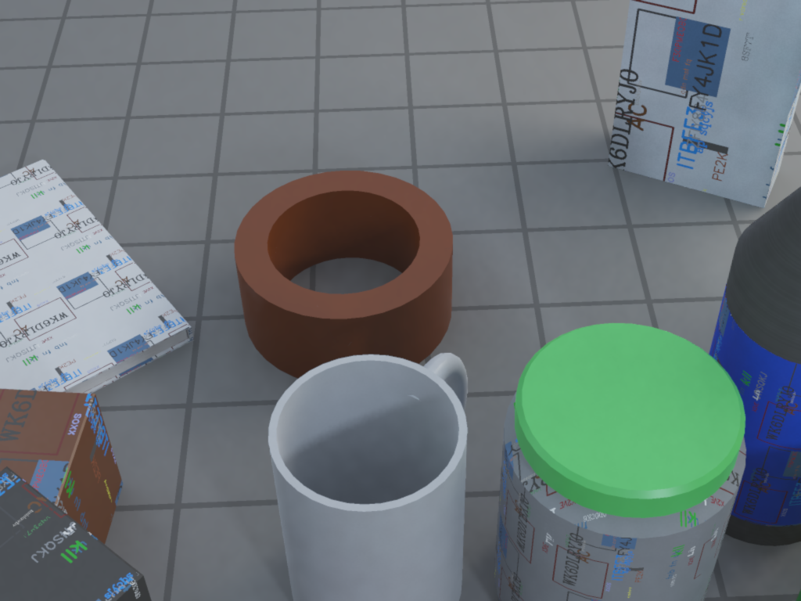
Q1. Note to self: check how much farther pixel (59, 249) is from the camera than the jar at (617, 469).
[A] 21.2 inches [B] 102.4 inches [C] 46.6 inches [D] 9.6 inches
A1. [D] 9.6 inches

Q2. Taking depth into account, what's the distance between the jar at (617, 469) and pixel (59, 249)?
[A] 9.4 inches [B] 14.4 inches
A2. [B] 14.4 inches

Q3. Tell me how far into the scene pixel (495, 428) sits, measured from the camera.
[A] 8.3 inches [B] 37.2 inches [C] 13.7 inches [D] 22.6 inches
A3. [D] 22.6 inches

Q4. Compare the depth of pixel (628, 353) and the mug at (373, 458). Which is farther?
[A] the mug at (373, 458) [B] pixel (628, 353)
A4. [A] the mug at (373, 458)

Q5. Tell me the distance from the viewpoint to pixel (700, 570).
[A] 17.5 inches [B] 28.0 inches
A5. [A] 17.5 inches

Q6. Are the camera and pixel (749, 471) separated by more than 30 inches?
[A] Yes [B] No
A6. [B] No

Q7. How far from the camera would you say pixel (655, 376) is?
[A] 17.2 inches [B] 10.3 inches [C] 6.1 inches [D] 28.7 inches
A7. [A] 17.2 inches

